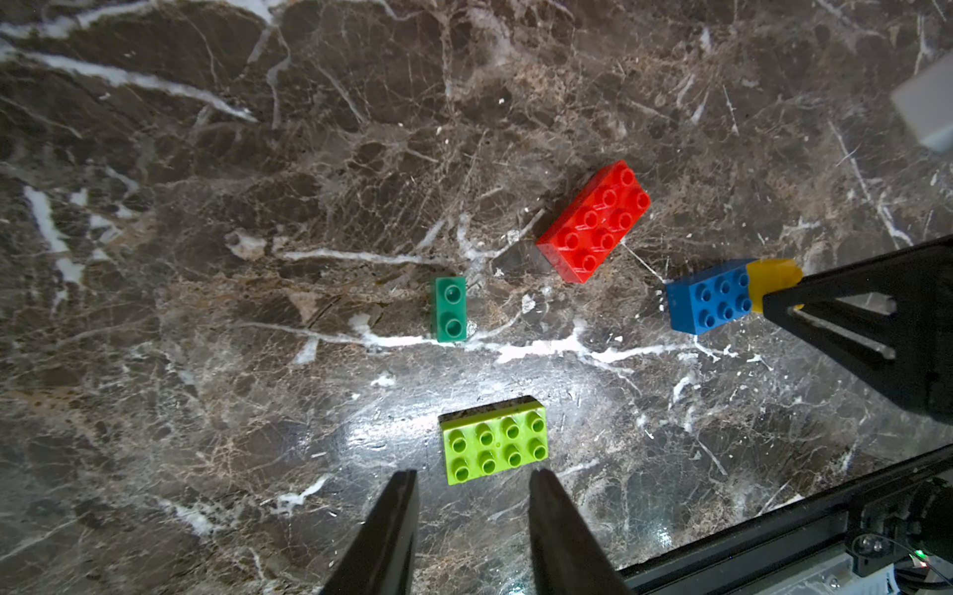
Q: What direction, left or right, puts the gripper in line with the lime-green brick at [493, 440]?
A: right
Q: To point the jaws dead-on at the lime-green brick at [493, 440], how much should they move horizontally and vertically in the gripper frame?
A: 0.5 inches to the right and 2.6 inches down
